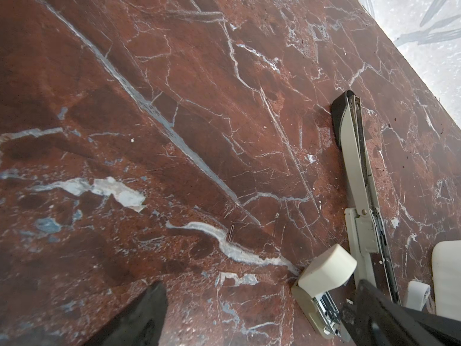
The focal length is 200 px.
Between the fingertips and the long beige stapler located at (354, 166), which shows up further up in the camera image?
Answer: the long beige stapler located at (354, 166)
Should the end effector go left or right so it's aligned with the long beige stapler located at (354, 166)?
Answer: right
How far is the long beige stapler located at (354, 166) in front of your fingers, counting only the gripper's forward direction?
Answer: 0.156 m
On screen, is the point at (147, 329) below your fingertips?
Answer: yes
